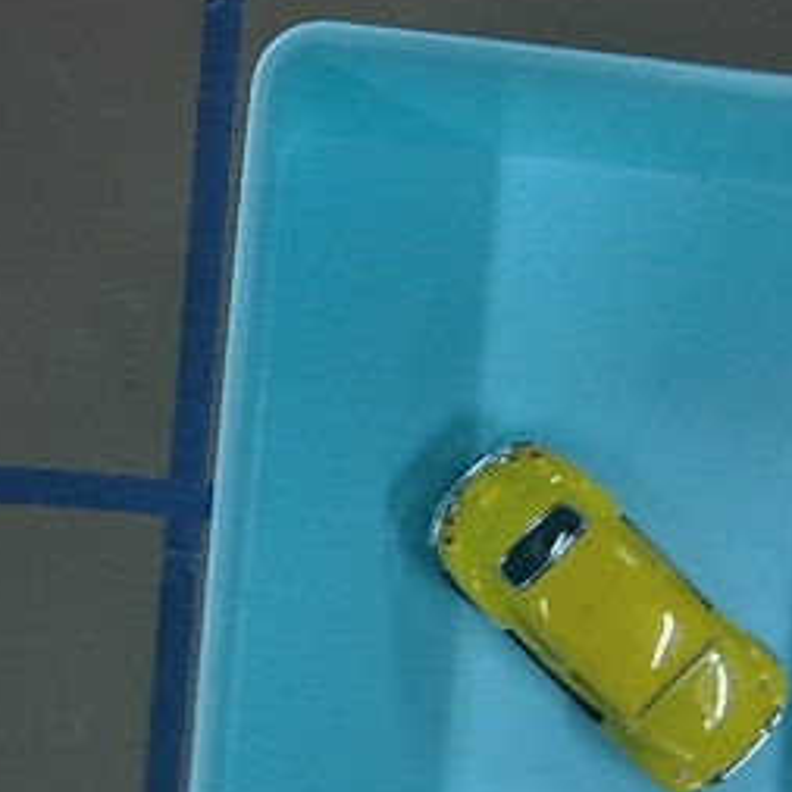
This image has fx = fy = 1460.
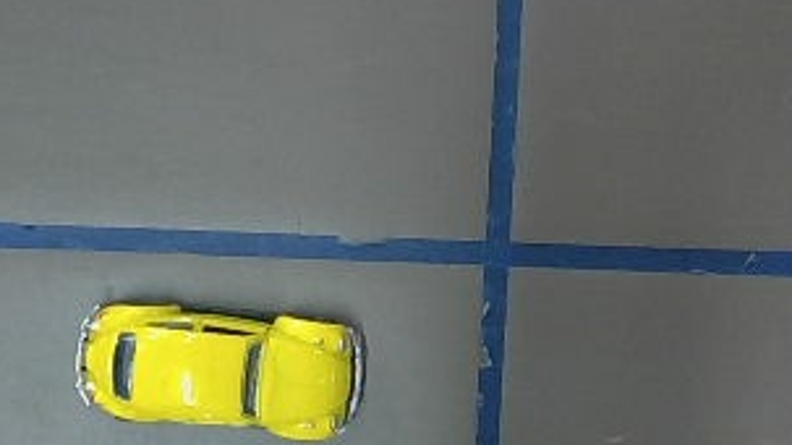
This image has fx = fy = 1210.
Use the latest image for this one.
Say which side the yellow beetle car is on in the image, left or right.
left

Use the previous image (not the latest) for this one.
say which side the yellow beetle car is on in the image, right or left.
right

